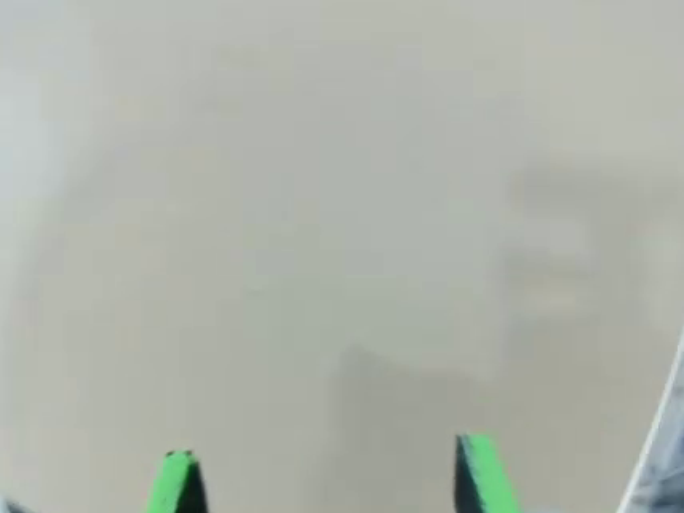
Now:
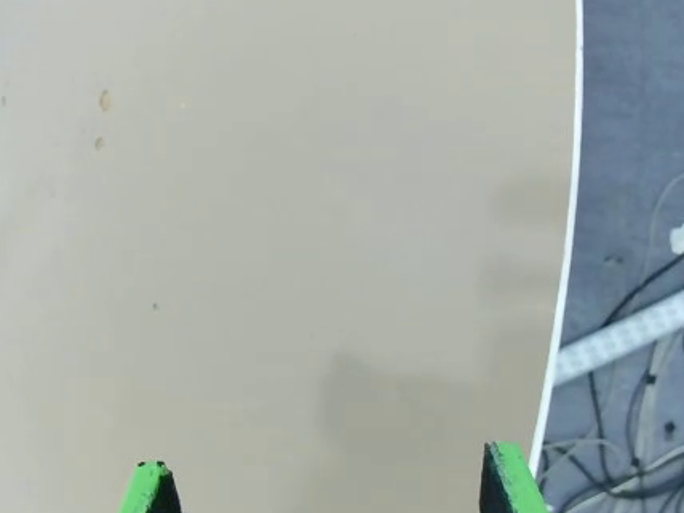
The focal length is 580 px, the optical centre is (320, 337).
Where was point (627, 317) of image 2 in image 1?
hidden
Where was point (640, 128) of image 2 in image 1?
out of view
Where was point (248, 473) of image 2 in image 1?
[331, 477]
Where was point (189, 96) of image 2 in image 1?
[316, 73]
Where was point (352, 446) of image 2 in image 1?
[446, 462]
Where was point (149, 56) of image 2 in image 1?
[272, 22]
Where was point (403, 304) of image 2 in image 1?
[523, 327]
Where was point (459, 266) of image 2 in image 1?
[585, 296]
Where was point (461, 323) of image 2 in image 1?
[577, 353]
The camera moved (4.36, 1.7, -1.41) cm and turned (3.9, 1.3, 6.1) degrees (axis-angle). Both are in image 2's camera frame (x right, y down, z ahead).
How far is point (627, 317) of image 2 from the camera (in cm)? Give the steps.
Match in image 1: hidden, so can't triangulate
Depth by eye ≈ 101.9 cm
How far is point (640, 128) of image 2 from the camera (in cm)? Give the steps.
Match in image 1: out of view, so can't triangulate
Depth by eye ≈ 91.7 cm
